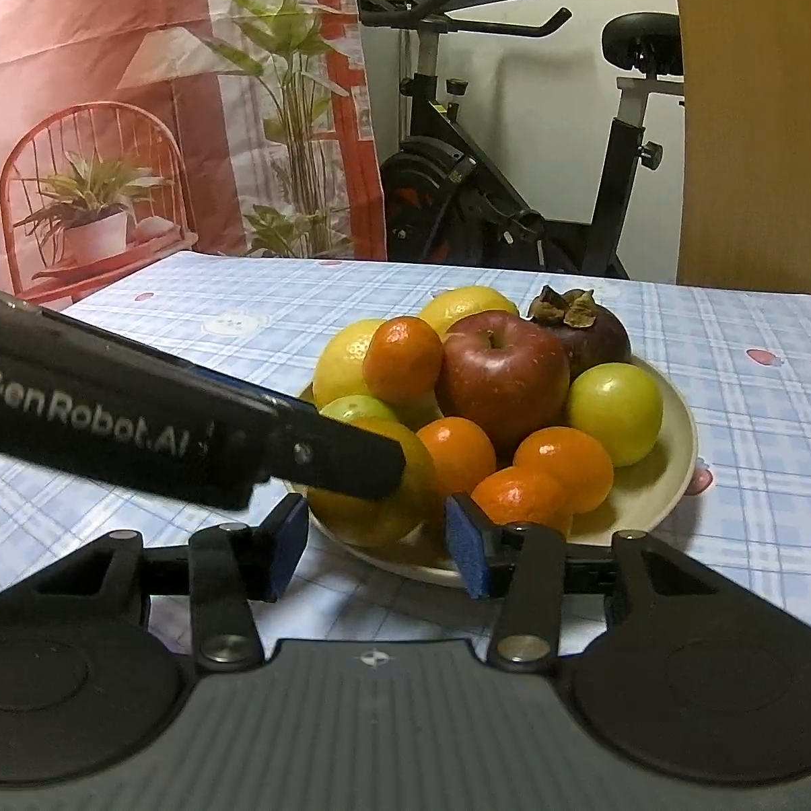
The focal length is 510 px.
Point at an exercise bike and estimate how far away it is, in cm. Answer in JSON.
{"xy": [451, 204], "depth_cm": 120.9}
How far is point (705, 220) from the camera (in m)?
0.474
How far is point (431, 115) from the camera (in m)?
1.156
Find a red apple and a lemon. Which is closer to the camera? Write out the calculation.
Red apple: pixel (503, 377), depth ≈ 19.8 cm
Lemon: pixel (462, 299), depth ≈ 27.0 cm
Depths: 19.8 < 27.0
Closer to the camera: red apple
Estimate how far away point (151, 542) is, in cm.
21.2
